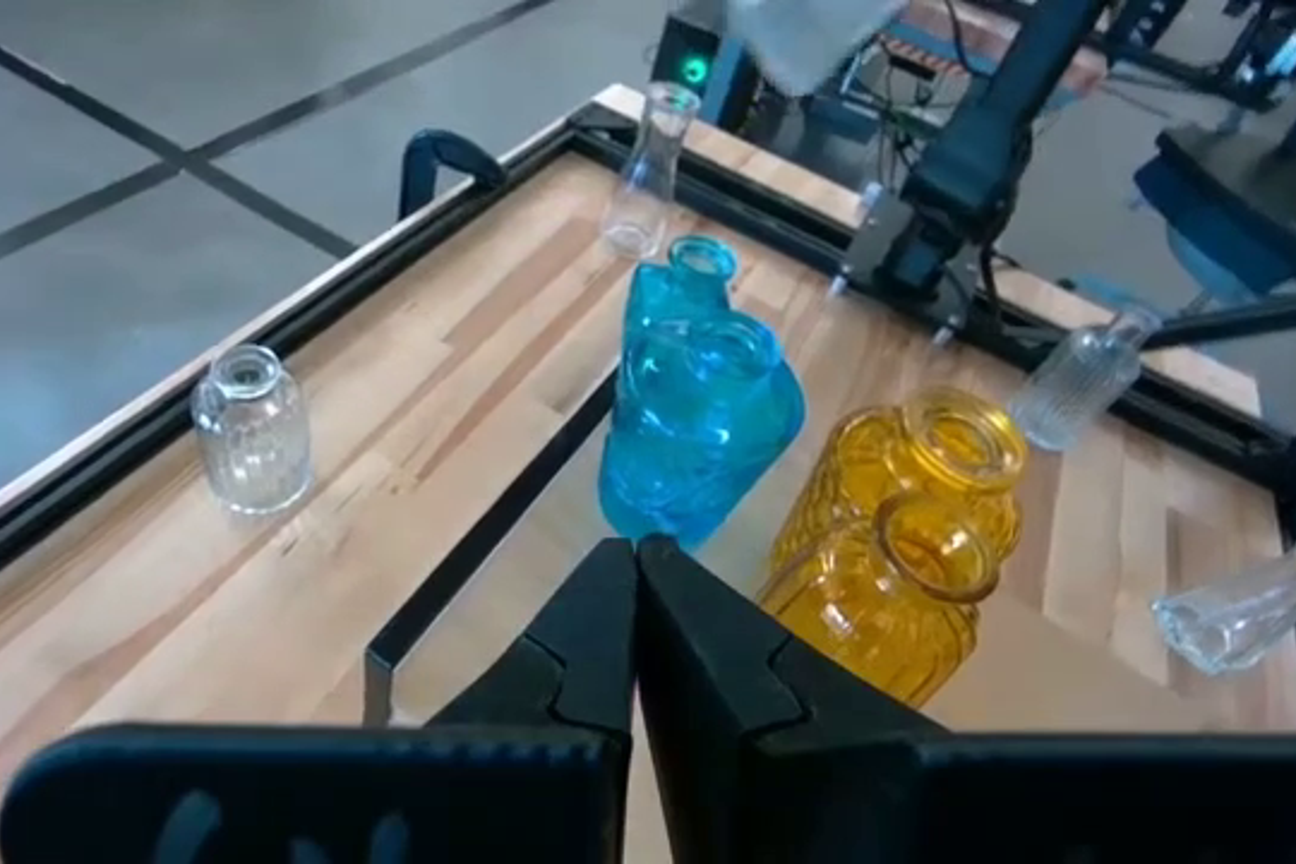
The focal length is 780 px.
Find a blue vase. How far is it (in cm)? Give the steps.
Location: (711, 397)
Endpoints: (613, 411), (785, 443)
Apparent size = √((785 − 613)² + (443 − 411)²) = 175 px
Physical size ≈ 6.3 cm
Distance = focal length × physical size ÷ apparent size = 780 × 6.3 ÷ 175 = 28.1 cm
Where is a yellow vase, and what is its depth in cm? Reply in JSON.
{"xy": [882, 589], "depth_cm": 21.4}
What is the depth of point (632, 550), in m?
0.10
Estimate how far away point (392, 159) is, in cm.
231.1
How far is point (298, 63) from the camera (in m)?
2.57
